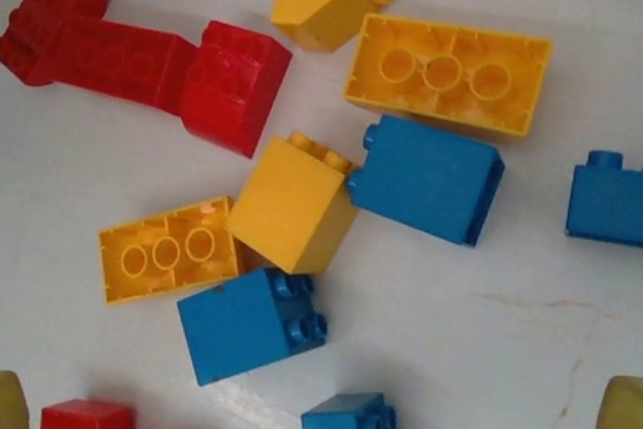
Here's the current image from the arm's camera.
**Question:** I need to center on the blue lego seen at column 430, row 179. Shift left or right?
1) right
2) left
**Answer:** 1

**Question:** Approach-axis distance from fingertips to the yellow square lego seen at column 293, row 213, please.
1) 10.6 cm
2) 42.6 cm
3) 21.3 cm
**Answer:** 1

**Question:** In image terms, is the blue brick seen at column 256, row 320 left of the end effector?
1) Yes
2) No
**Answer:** 1

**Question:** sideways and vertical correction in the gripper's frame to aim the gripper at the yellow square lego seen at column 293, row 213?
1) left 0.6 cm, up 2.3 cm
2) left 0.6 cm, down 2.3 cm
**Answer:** 2

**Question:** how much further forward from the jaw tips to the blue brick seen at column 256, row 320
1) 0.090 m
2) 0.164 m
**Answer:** 1

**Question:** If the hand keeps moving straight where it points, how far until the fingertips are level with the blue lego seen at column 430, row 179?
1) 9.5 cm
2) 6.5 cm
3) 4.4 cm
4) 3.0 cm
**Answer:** 1

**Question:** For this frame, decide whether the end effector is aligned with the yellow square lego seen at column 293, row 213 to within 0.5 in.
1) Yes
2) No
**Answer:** 2

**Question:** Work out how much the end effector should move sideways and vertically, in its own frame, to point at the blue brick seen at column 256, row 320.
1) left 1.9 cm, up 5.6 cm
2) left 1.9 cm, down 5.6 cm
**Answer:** 2

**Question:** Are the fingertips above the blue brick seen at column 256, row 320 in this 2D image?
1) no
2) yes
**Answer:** 1

